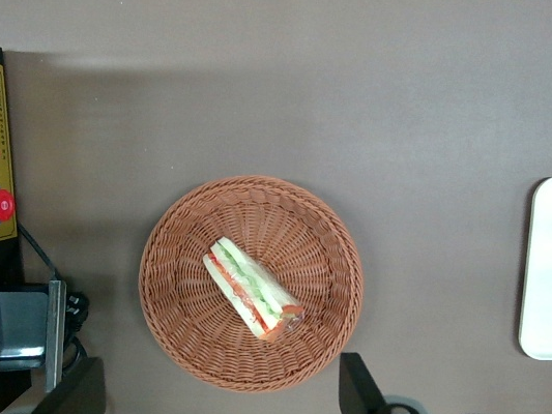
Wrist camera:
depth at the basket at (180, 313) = 22.1 in.
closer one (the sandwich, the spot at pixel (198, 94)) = The sandwich.
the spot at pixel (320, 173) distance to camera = 22.0 in.
